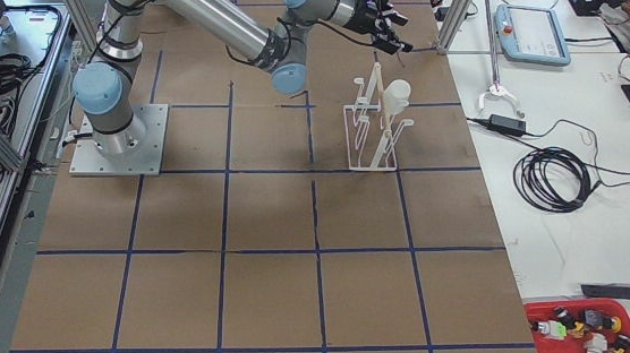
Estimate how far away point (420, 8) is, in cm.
152.1
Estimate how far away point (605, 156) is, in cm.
127.9
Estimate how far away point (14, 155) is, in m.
1.95
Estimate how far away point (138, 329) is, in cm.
97.1
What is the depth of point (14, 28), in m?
2.43
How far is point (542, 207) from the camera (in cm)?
119.7
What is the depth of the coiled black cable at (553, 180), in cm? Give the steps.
True size ≈ 20.3 cm
Edge pixels: (530, 153), (576, 208)
Size in the image = √((576 − 530)² + (208 − 153)²) = 72 px
Focal length ≈ 420 px
Depth = focal length × true size / size in the image = 420 × 20.3 / 72 = 118.4 cm
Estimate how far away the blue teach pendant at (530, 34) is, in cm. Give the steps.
True size ≈ 23.8 cm
Edge pixels: (496, 31), (563, 38)
Size in the image = √((563 − 496)² + (38 − 31)²) = 67 px
Depth = focal length × true size / size in the image = 420 × 23.8 / 67 = 149.2 cm
